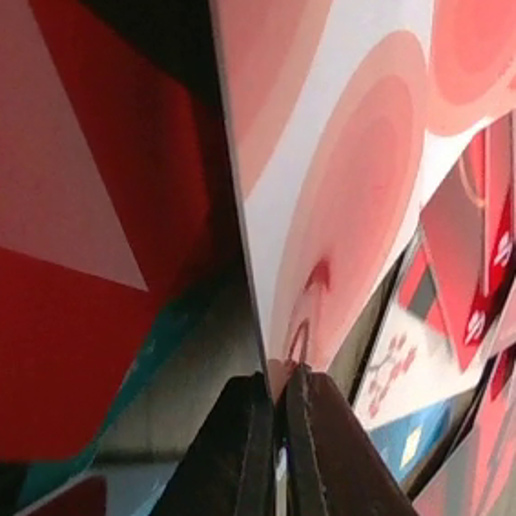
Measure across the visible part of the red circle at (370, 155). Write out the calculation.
True span ≈ 4.2 cm
Edges: (307, 321), (415, 38)
Span in pixels = √((415 - 307)² + (321 - 38)²) = 303 px
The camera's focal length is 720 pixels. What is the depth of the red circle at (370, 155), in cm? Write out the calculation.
Depth = focal length × true span / span in pixels = 720 × 4.2 / 303 = 10.0 cm
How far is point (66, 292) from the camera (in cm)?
6.5
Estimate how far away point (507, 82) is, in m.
0.139
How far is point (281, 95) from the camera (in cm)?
7.5
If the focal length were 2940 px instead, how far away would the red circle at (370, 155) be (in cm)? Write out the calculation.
Depth = focal length × true span / span in pixels = 2940 × 4.2 / 303 = 40.8 cm
